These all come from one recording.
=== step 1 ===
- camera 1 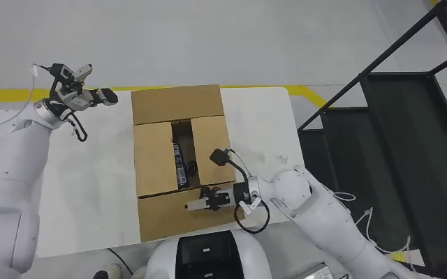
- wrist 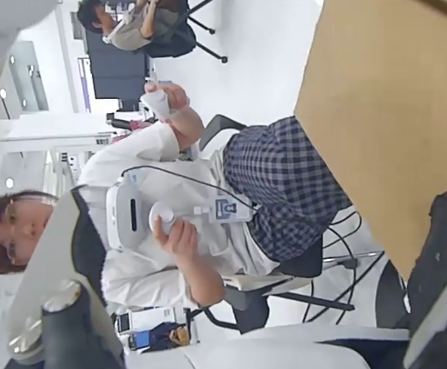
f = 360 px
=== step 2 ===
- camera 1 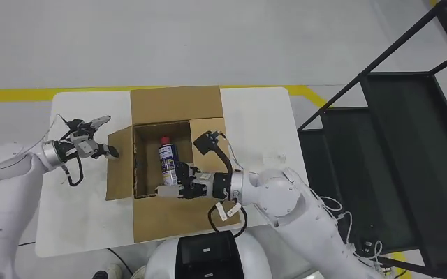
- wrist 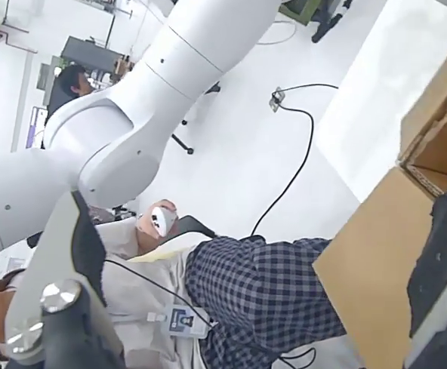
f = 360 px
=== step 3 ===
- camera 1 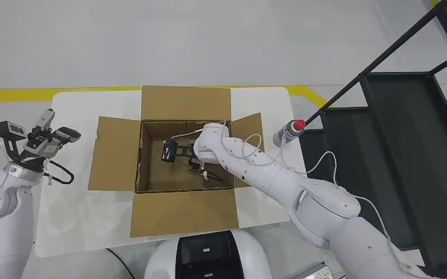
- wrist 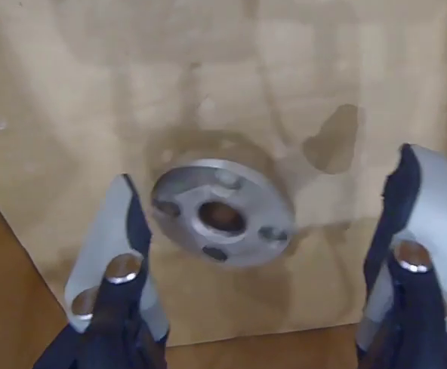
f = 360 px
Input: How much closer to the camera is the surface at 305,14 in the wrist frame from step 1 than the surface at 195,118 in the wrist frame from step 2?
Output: 146.4 centimetres
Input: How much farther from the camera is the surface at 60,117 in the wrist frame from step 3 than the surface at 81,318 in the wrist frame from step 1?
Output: 6.9 centimetres
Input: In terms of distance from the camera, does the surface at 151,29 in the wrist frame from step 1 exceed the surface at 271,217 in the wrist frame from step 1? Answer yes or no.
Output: yes
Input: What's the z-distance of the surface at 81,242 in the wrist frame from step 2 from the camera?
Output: 10.4 centimetres
